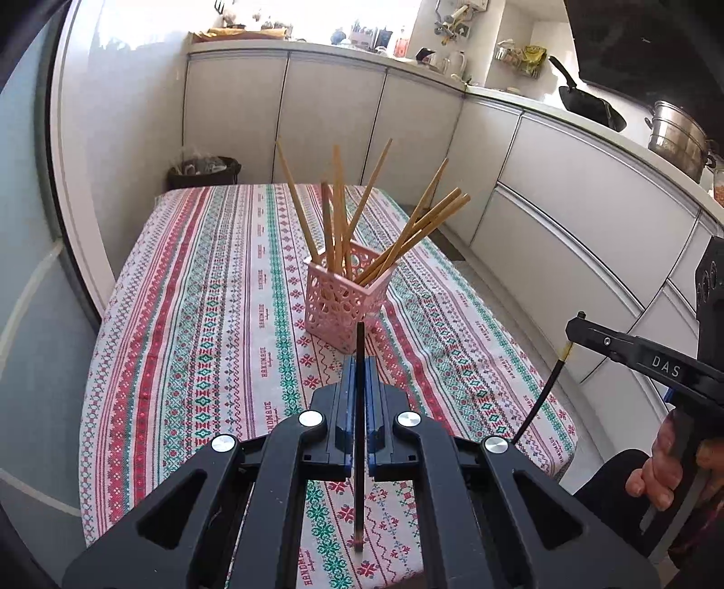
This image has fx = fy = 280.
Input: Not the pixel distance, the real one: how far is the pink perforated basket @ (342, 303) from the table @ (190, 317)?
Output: Roughly 8.1 inches.
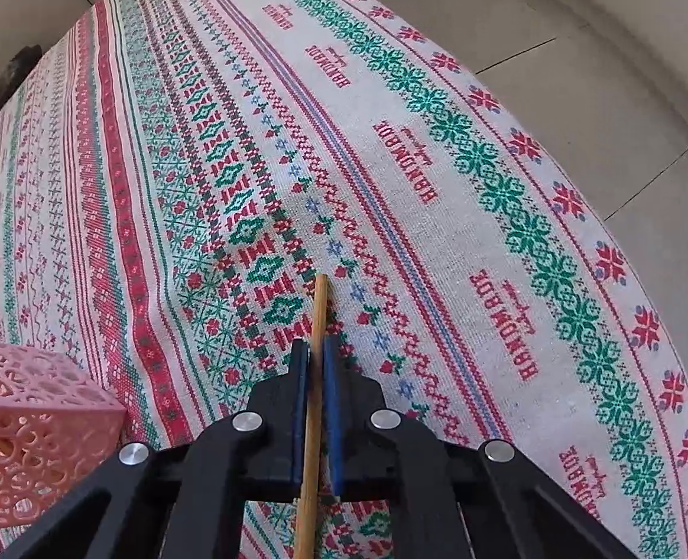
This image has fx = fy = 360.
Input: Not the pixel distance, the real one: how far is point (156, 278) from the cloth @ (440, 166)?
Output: Roughly 5.3 inches.
